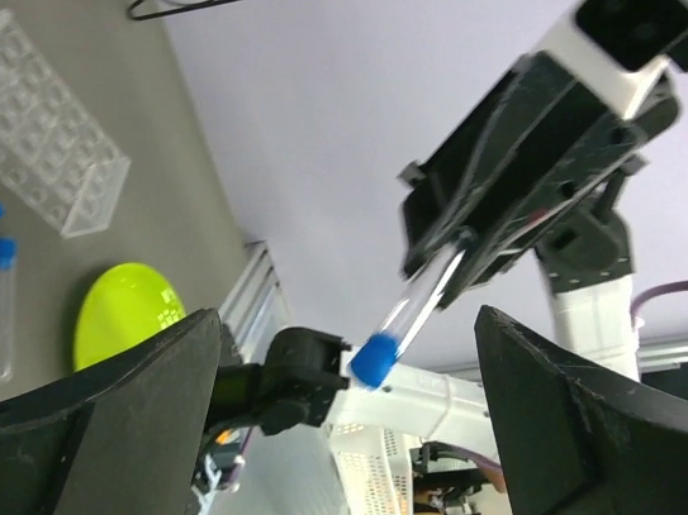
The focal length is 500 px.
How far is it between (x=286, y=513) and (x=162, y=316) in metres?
0.375

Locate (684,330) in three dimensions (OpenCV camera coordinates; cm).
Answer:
(52.8, 11.4, 76.0)

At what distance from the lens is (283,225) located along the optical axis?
0.753 meters

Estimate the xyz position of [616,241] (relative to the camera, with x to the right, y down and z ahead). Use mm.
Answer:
(179, -11, 324)

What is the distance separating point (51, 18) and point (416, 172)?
336 mm

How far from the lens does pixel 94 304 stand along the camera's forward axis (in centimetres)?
37.3

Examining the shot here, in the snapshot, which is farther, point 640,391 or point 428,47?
point 428,47

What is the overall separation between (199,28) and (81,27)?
0.220 metres

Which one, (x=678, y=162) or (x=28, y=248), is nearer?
(x=28, y=248)

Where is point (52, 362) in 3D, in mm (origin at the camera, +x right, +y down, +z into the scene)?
(-200, 72, 336)

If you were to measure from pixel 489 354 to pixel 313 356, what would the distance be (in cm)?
34.1

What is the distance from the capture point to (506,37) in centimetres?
59.4

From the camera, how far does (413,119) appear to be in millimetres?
654

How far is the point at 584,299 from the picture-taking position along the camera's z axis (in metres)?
0.363

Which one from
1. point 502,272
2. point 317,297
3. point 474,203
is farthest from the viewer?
point 317,297

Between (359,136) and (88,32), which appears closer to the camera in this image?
(88,32)

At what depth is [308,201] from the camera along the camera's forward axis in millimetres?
729

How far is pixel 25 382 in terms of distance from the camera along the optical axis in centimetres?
31.2

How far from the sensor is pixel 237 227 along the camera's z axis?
2.262 feet

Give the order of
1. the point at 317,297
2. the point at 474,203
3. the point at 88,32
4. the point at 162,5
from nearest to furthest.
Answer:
the point at 474,203, the point at 88,32, the point at 162,5, the point at 317,297

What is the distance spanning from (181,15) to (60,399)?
64.0 centimetres

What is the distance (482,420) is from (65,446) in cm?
44.9

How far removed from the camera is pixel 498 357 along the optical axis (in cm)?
12.1
